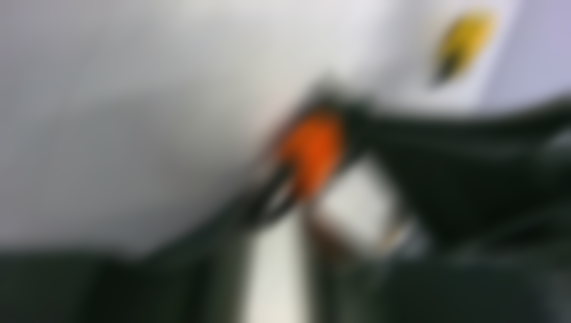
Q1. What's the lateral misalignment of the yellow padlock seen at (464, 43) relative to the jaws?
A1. Should be 17.0 cm right.

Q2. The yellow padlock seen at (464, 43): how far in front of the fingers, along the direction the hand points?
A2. Approximately 17.6 cm.

